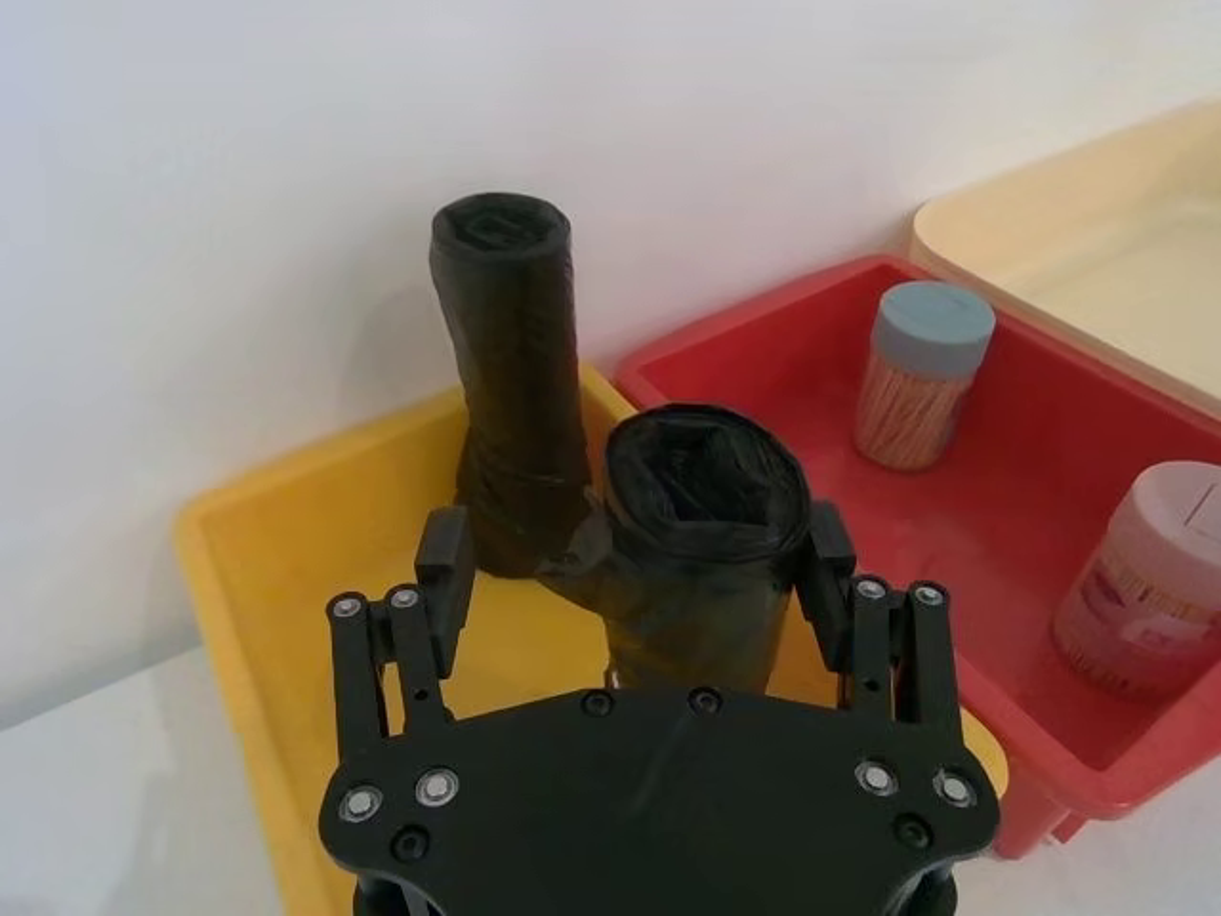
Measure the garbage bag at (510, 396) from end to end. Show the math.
Physical size ≈ 15.4 cm
Edge pixels: (495, 192), (525, 575)
Apparent size = √((525 - 495)² + (575 - 192)²) = 384 px
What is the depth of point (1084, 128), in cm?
48.4
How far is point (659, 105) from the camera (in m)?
0.299
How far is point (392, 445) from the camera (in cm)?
30.9
